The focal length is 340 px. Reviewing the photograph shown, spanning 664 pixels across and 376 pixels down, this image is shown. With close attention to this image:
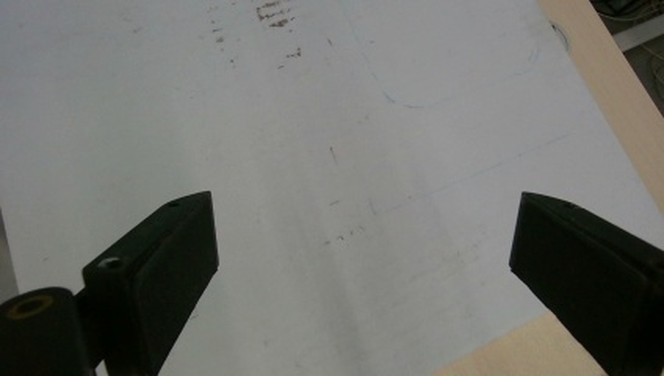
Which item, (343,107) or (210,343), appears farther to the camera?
(343,107)

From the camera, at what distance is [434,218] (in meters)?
0.276

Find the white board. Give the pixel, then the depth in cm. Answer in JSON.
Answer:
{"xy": [329, 157], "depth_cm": 27.8}

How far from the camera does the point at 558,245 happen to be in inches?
3.13

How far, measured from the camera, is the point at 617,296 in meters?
0.065

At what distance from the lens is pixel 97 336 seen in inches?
2.44

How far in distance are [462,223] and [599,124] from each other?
17.7cm

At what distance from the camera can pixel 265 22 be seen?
0.985ft

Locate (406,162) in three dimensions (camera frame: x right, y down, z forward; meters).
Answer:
(0.063, -0.021, 0.285)

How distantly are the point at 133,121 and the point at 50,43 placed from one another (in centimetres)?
9.5

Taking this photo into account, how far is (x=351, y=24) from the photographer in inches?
12.28

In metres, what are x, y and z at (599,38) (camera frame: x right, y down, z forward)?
(0.298, -0.166, 0.377)

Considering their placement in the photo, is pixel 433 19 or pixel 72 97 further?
pixel 433 19

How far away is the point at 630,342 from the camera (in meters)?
0.063

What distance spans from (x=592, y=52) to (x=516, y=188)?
0.691 feet

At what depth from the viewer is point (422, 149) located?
29.0cm

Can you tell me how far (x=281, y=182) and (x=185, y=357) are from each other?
0.139 meters

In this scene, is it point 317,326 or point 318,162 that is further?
point 318,162
